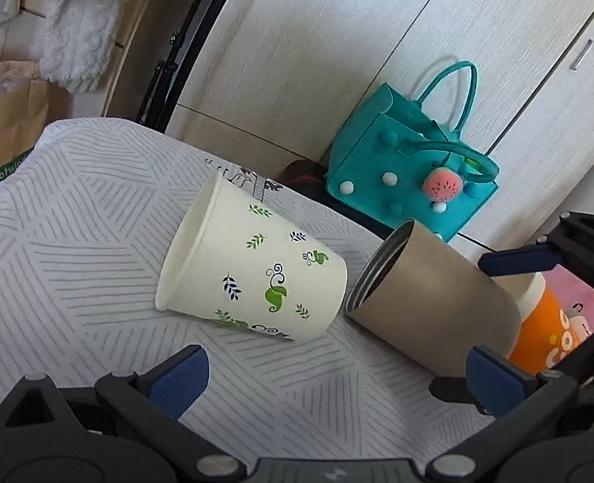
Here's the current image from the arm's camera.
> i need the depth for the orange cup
268 mm from the camera.
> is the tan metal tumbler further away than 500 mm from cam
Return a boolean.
False
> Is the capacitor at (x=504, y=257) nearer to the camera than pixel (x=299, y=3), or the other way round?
The camera can't see the capacitor from here.
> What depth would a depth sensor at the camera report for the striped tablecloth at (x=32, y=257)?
166 mm or so.
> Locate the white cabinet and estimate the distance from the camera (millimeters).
(x=490, y=30), 695 mm
